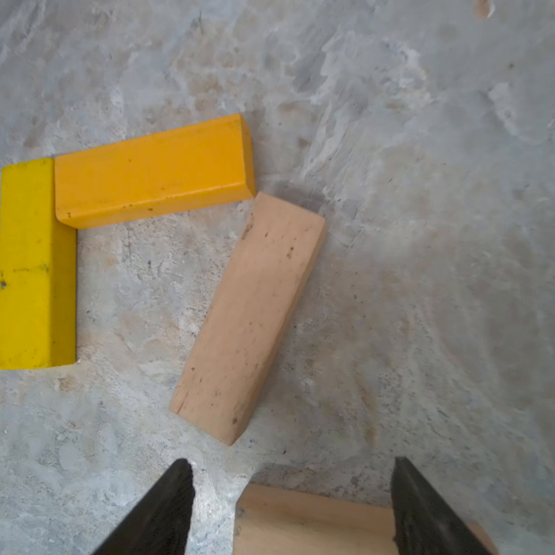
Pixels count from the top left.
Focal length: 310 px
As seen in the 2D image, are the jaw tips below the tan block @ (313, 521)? no
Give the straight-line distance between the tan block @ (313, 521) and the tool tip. 3.4 cm
